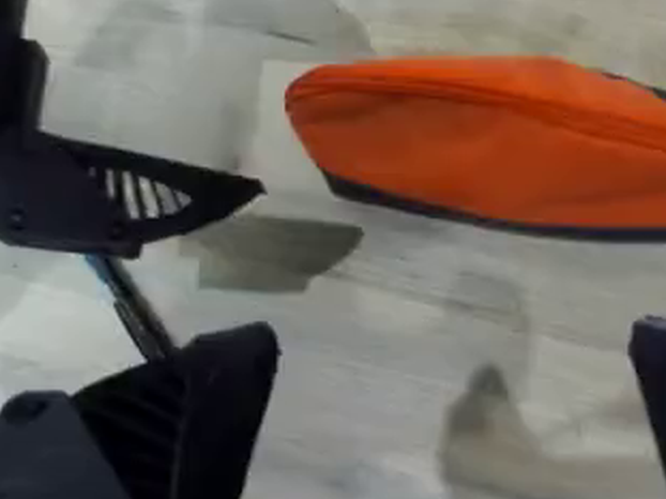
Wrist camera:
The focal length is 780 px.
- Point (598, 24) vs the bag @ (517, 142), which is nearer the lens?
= bag @ (517, 142)
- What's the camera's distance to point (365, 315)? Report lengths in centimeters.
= 44.2
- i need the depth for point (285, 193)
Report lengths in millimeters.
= 470
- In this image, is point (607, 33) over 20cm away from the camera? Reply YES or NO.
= YES
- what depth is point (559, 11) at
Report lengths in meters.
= 0.442
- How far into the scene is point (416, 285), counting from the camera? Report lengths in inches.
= 17.2
